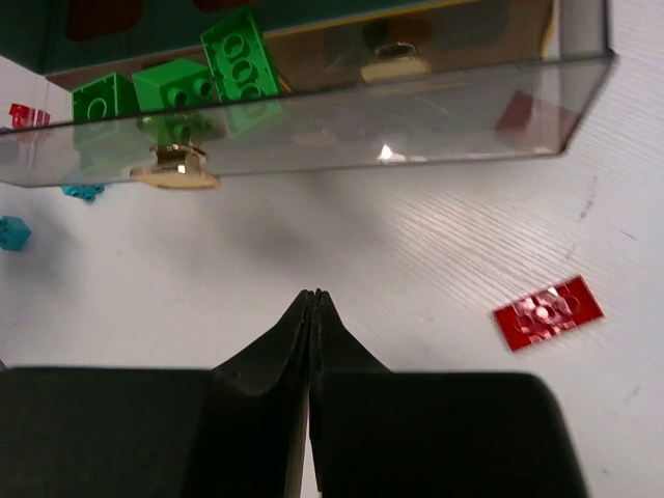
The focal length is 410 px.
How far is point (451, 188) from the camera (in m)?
0.33
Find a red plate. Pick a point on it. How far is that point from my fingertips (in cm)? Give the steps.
Where the fingertips would meet: pixel (315, 300), depth ≈ 14.9 cm
Red plate: pixel (533, 319), depth ≈ 28.4 cm
Forward = object depth - fingertip depth = 28.4 - 14.9 = 13.5 cm
Right of the fingertips ≈ 14.8 cm
Down from the fingertips ≈ 2.8 cm
Distance = √(forward² + right² + down²) = √(13.5² + 14.8² + 2.8²) = 20.2 cm
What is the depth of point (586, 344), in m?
0.29
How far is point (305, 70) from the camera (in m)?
0.27
